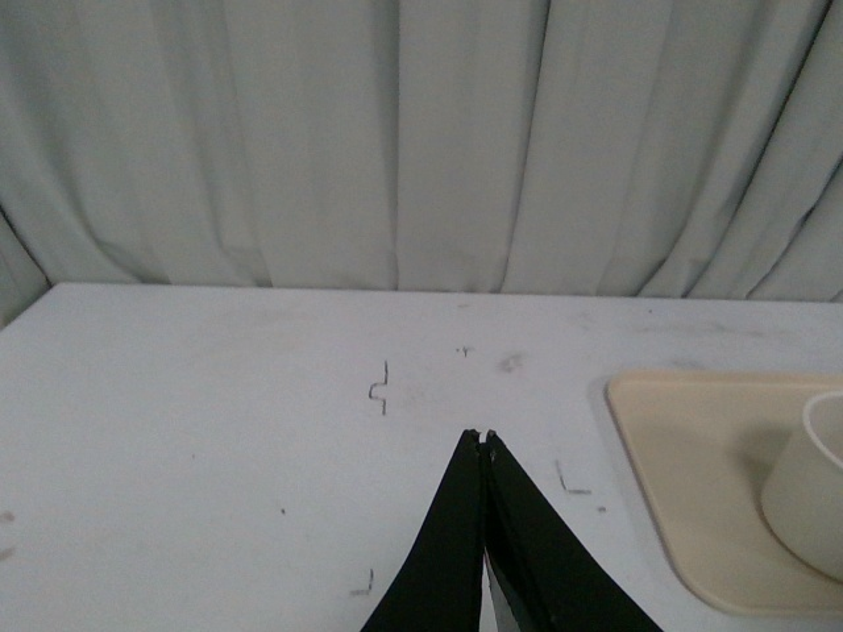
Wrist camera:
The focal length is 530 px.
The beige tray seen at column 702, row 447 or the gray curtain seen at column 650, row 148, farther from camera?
gray curtain
